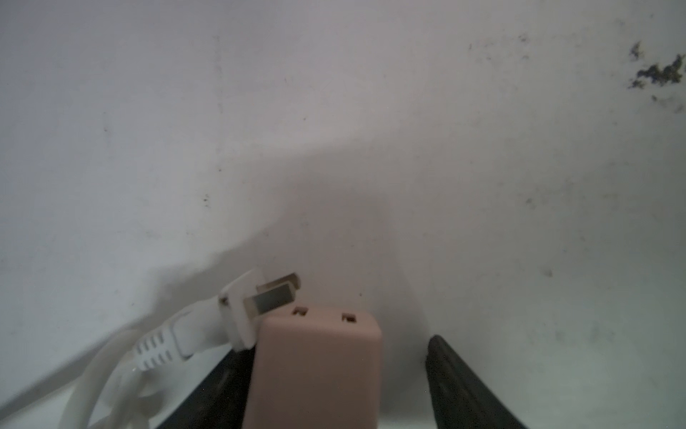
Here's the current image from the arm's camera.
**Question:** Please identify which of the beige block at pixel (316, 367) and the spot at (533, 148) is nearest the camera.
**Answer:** the beige block at pixel (316, 367)

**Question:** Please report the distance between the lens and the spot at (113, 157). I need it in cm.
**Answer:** 10.3 cm

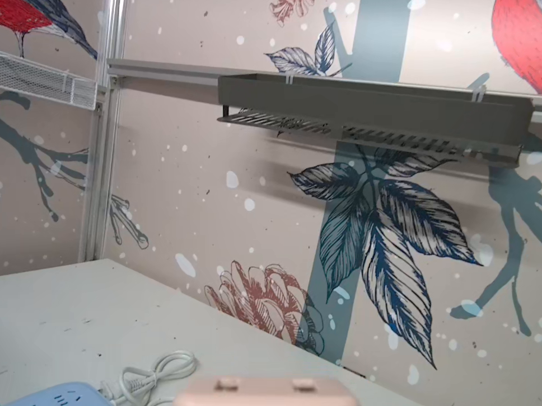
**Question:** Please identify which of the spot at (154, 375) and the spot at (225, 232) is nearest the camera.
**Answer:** the spot at (154, 375)

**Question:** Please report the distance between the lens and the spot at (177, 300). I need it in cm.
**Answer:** 72.9 cm

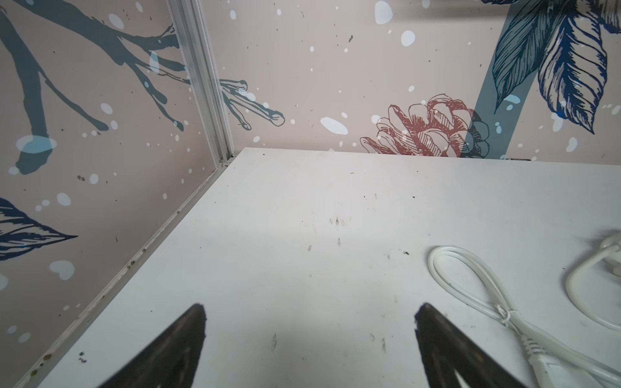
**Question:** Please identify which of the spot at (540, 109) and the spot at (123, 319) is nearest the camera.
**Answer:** the spot at (123, 319)

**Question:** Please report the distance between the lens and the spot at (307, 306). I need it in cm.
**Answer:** 22.6 cm

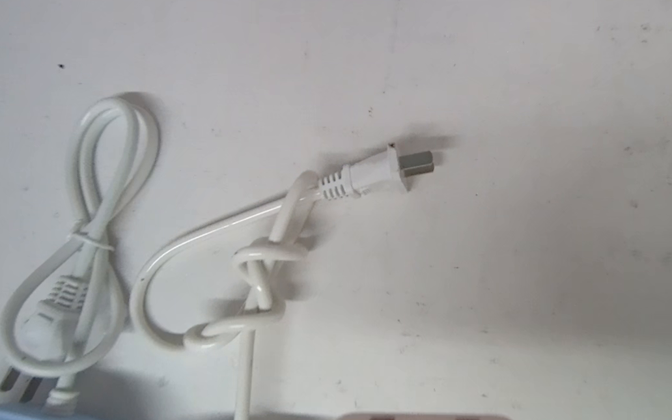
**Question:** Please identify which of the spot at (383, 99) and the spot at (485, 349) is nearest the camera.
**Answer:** the spot at (485, 349)

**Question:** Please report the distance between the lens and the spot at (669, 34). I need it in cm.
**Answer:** 21.9 cm

